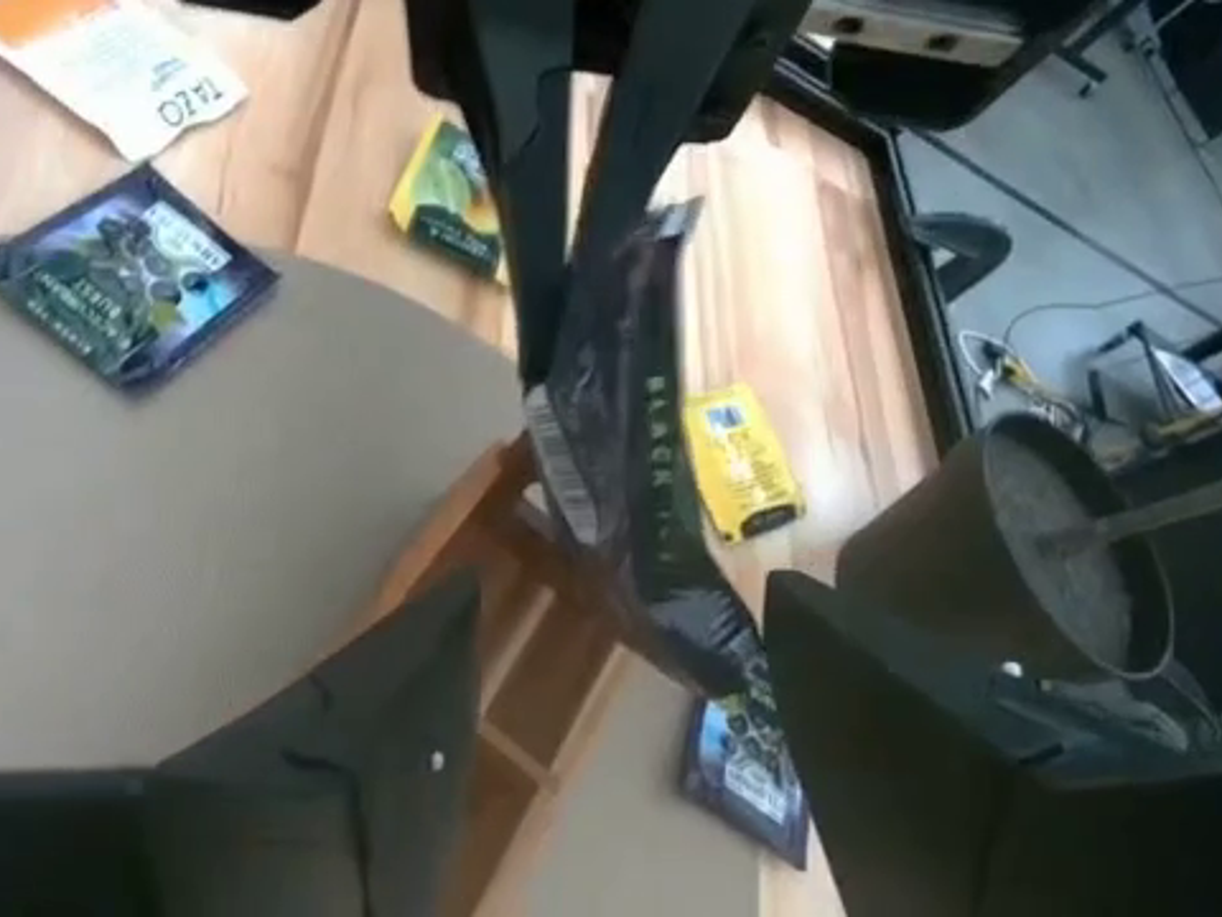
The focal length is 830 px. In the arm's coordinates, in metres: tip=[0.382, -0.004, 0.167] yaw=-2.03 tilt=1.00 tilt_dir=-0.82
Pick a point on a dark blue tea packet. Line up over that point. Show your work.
Dark blue tea packet: at (123, 271)
Going straight down, the gripper lands at: (298, 803)
Offset right in the picture ≈ -0.090 m
Offset up in the picture ≈ 0.161 m
Picture right, in the arm's axes = (cos(yaw), sin(yaw)) = (cos(-2.03), sin(-2.03)) = (-0.443, -0.896)
Picture up, in the arm's axes = (-sin(yaw), cos(yaw)) = (0.896, -0.443)
Move = offset right × picture right + offset up × picture up = -0.090 × (-0.443, -0.896) + 0.161 × (0.896, -0.443) = (0.184, 0.009) m
Goal = tip + move = (0.382, -0.004) + (0.184, 0.009) = (0.566, 0.005) m
Distance to move = √(0.184² + 0.009²) = 0.184 m
Lined up to begin with (within 0.02 m)? 0.184 ≥ 0.02, so no
